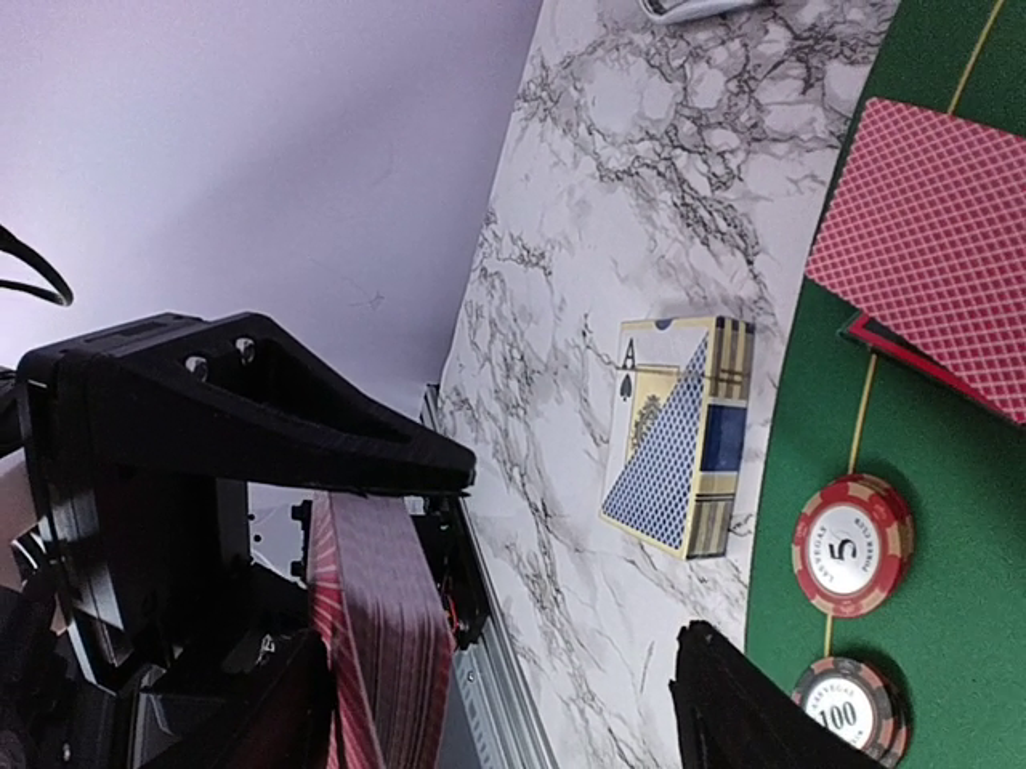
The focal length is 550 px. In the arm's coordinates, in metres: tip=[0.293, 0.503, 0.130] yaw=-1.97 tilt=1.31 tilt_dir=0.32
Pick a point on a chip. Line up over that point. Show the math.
Chip: pixel (839, 692)
Going straight down, the gripper lands at: (838, 603)
Gap right in the image ≈ -0.003 m
Gap up in the image ≈ -0.028 m
Image right, in the arm's axes = (cos(yaw), sin(yaw)) = (cos(-1.97), sin(-1.97)) = (-0.389, -0.921)
Image up, in the arm's axes = (-sin(yaw), cos(yaw)) = (0.921, -0.389)
Move = gap right × image right + gap up × image up = -0.003 × (-0.389, -0.921) + (-0.028) × (0.921, -0.389) = (-0.025, 0.014) m
Target = tip + move = (0.293, 0.503) + (-0.025, 0.014) = (0.268, 0.517) m
Length of the move = √((-0.025)² + 0.014²) = 0.029 m
Already lined up (within 0.02 m)? 0.029 ≥ 0.02, so no
